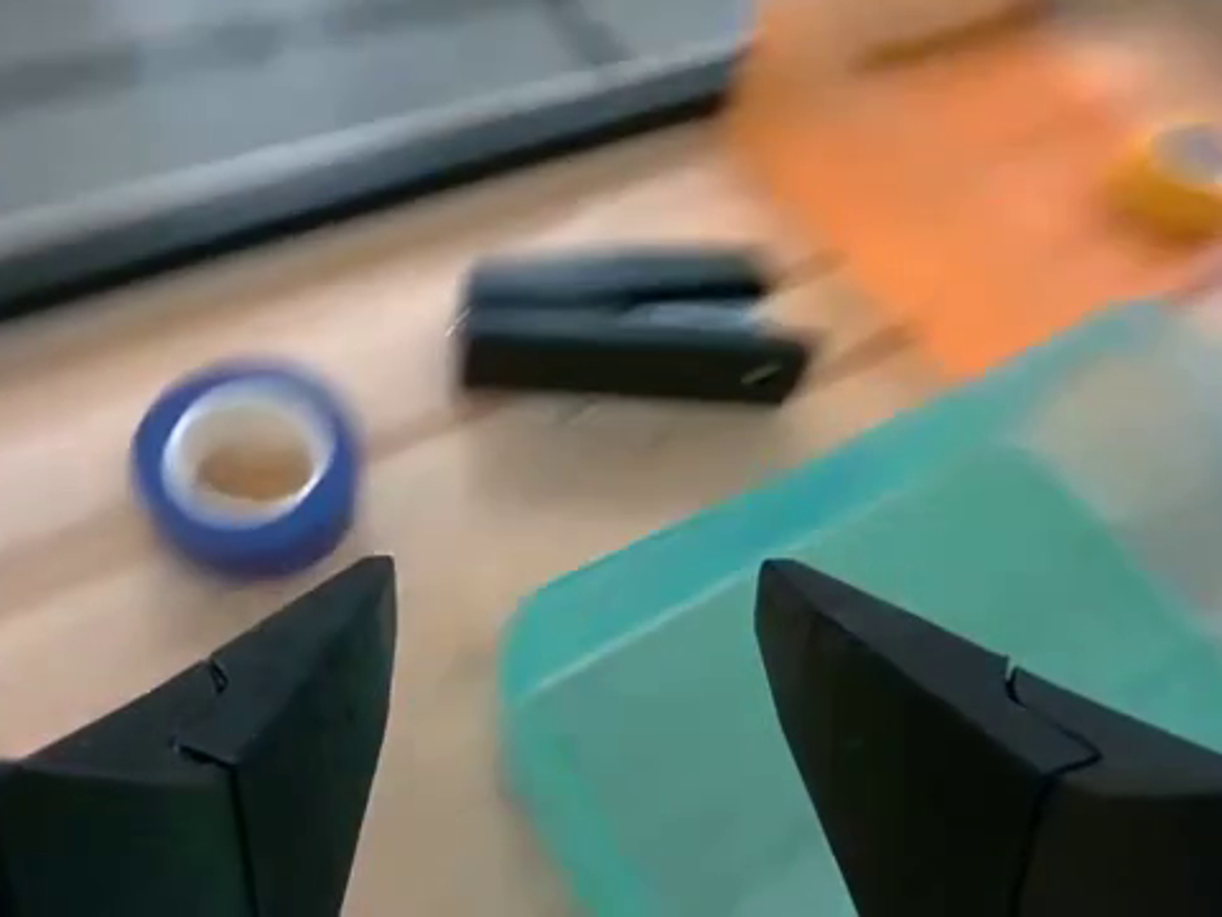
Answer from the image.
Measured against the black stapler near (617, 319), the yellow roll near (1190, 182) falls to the right in the image.
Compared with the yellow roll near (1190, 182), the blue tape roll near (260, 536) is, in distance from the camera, closer.
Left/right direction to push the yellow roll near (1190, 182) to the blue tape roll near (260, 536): left.
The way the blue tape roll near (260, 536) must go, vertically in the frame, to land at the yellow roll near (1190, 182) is up.
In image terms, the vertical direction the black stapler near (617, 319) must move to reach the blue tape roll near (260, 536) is down.
